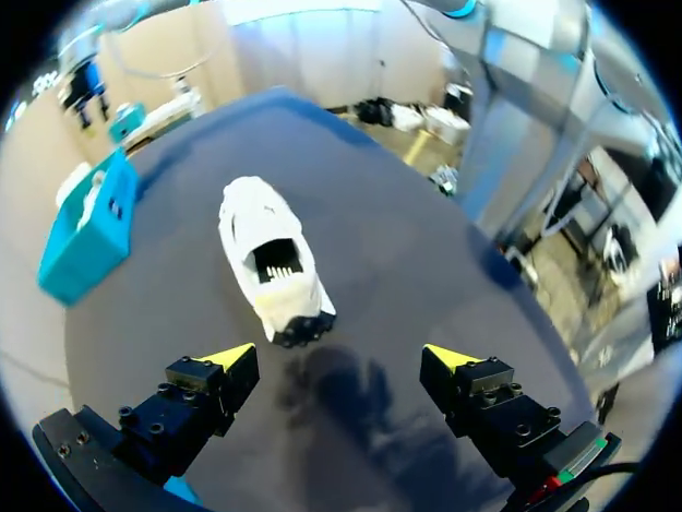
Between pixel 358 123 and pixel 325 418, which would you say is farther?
pixel 358 123

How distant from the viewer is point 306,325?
22.2 cm

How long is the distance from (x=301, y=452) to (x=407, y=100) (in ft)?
10.12

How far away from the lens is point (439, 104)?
2387 mm

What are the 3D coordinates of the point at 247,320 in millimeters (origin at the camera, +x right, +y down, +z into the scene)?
(-129, 88, 290)

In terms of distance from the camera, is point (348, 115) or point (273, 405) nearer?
point (273, 405)

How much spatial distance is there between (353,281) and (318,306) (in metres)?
0.10

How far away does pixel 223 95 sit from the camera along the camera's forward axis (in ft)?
4.93

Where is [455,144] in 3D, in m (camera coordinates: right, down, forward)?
(1.148, -1.123, 1.921)

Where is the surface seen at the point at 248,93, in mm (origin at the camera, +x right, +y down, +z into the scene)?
(-842, -1489, 1598)

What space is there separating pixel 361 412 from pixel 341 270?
0.645 ft

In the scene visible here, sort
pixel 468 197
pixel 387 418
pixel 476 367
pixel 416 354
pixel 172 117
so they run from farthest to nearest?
1. pixel 172 117
2. pixel 468 197
3. pixel 416 354
4. pixel 387 418
5. pixel 476 367

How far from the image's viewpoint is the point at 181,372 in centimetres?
6.0

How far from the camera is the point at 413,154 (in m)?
1.83

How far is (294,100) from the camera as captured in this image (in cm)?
69.5

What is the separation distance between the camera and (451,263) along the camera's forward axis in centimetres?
34.0

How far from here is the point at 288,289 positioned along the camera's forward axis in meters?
0.19

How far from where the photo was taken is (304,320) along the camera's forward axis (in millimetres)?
217

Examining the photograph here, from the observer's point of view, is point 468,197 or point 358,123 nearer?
point 468,197

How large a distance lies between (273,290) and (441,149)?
7.455 ft

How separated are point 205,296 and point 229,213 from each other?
0.14 meters

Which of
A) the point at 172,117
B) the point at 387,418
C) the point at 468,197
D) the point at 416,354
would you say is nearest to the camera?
the point at 387,418

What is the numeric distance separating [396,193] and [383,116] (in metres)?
2.06
